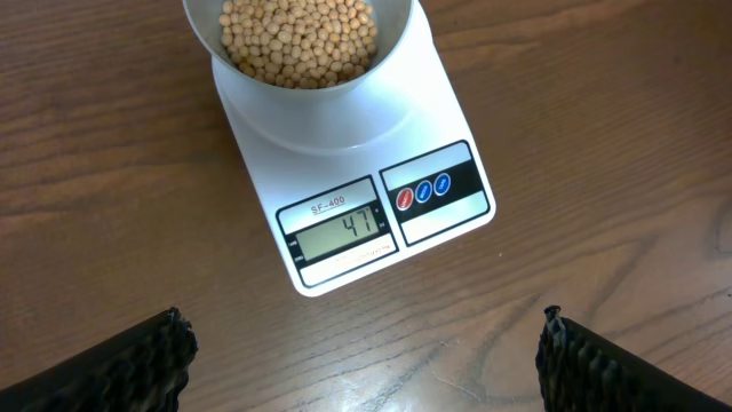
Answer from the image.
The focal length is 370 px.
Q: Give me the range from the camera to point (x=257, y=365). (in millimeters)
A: About 247 mm from the camera.
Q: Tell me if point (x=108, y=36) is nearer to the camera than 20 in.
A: yes
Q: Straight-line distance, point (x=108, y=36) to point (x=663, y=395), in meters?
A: Roughly 0.338 m.
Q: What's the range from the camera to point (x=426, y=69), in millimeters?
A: The camera is 253 mm from point (x=426, y=69).
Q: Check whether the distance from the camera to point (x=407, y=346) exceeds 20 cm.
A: yes
